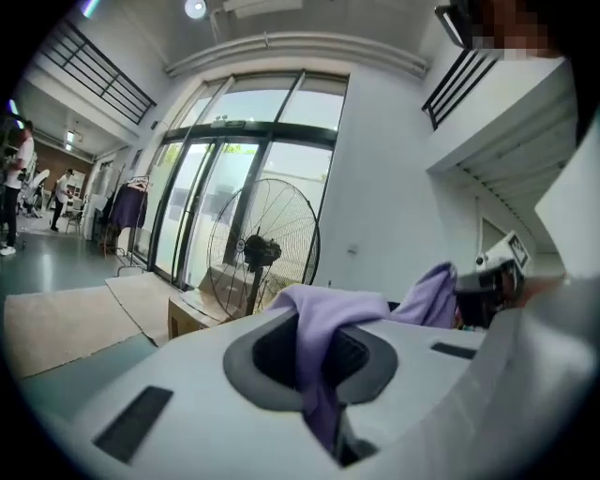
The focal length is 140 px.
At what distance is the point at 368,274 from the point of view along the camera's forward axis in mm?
1265

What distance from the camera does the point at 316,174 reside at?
1.69 metres

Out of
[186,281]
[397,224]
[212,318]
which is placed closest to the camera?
[212,318]

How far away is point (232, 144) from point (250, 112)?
0.71m

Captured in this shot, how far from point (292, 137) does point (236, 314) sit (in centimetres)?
216.1

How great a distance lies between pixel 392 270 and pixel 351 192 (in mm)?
881

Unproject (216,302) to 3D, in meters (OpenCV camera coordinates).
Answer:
(-0.728, 0.551, 1.020)

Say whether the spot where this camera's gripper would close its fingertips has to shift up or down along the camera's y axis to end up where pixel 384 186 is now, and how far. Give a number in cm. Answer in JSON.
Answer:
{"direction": "up", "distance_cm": 58.6}

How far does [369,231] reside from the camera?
4.237ft

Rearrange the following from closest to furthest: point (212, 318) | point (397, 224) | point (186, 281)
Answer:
point (212, 318) → point (397, 224) → point (186, 281)

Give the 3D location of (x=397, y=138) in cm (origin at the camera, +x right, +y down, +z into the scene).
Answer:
(115.3, -121.0, 132.5)

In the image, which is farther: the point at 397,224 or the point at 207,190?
the point at 207,190

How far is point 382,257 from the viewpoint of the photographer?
1.27m

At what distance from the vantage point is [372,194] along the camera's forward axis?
1.31 m

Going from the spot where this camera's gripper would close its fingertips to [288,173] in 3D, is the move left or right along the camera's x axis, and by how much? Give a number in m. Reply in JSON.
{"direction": "left", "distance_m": 0.191}

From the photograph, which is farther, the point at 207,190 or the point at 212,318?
the point at 207,190

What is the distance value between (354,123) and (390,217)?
120.3 centimetres

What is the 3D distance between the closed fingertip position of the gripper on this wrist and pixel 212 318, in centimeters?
107.7

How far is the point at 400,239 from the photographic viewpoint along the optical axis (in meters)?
1.27

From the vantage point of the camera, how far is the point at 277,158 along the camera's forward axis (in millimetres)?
1743

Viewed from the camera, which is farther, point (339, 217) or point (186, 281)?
point (186, 281)

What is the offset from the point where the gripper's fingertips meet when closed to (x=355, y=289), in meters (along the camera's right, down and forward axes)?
(0.501, 0.447, 1.152)

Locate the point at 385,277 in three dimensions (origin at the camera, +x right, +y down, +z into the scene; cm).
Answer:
(82.1, 40.5, 125.1)

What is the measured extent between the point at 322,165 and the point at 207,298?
1920 millimetres

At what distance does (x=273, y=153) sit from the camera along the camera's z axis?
69.13 inches

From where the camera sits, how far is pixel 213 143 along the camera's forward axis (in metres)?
1.75

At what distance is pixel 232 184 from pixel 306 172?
999 millimetres
